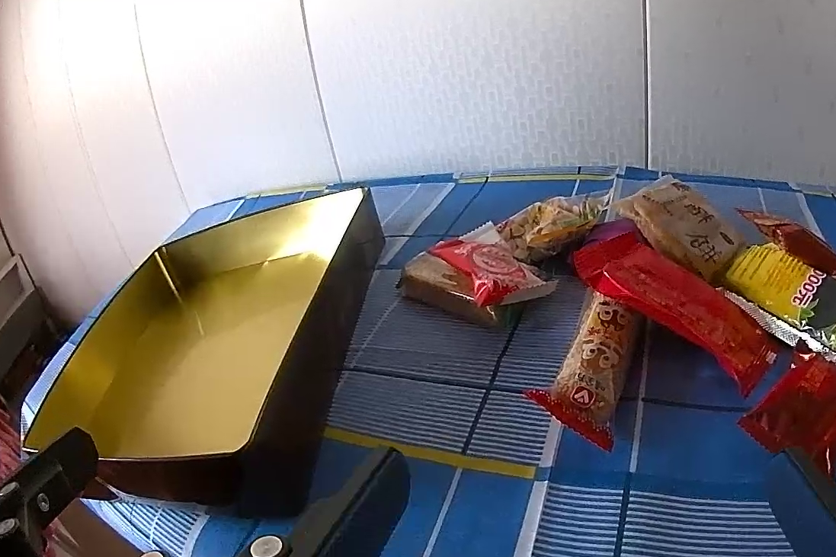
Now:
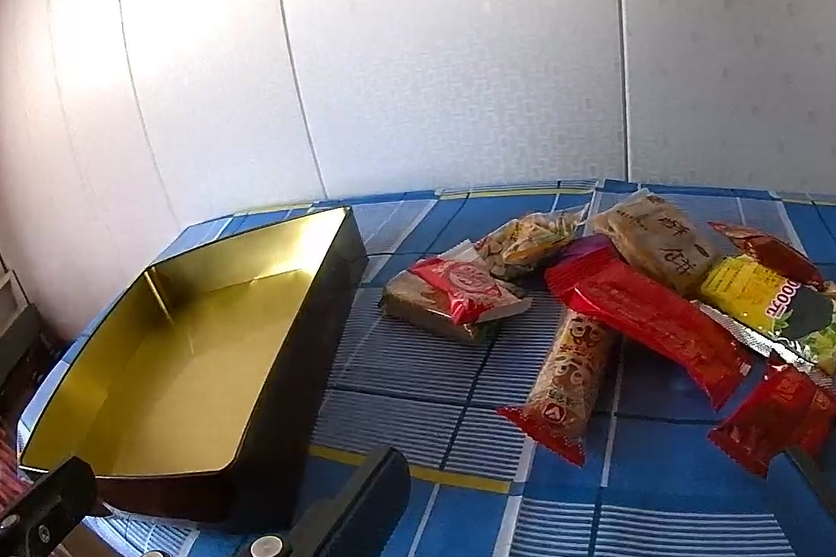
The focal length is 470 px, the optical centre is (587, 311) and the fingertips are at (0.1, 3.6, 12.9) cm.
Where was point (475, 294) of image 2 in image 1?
[499, 276]
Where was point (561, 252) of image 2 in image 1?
[585, 236]
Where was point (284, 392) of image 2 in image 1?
[298, 375]
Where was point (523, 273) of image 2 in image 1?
[547, 257]
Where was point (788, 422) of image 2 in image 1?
[817, 410]
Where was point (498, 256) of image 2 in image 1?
[520, 239]
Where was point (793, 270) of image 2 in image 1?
[819, 259]
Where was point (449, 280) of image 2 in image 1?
[472, 261]
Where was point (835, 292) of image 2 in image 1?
out of view
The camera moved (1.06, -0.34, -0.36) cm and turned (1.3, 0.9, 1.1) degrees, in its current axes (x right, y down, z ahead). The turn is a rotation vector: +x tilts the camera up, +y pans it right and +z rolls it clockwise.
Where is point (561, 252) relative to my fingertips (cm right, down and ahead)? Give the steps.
Match in image 1: (585, 236)
Lens distortion: small
With the camera's turn undone = (585, 236) rotated by (-1.3, -0.9, -1.1) degrees = (576, 247)
Shift in x = 576 - 561 = 15 px
Pixels from centre = 576 - 587 = -11 px
Depth = (focal length * move right - pixels from centre * move ahead) / shift = (470 * 1.06 - (-11) * (-0.36)) / 15 = (498.2 - 3.96) / 15 = 494.24 / 15 = 32.9 cm
Right of the camera = (x - centre x) * depth / focal length = (561 - 587) * 32.9 / 470 = -1.8 cm
Down from the camera = (y - centre y) * depth / focal length = (252 - 311) * 32.9 / 470 = -4.1 cm
From the fingertips = (right, down, depth) - fingertips = (-1.8, -4.1, 32.9) - (0.1, 3.6, 12.9) = (-1.9, -7.7, 20.0) cm
Between the fingers? no
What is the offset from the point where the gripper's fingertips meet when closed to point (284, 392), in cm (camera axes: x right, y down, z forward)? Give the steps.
Match in image 1: (298, 375)
Lens distortion: too large to triangulate
Estimated depth ≈ 20.6 cm
Right of the camera ≈ -15.8 cm
Down from the camera ≈ 4.3 cm
From the fingertips = (right, down, depth) - fingertips = (-15.8, 4.3, 20.6) - (0.1, 3.6, 12.9) = (-15.9, 0.7, 7.7) cm
Between the fingers? no
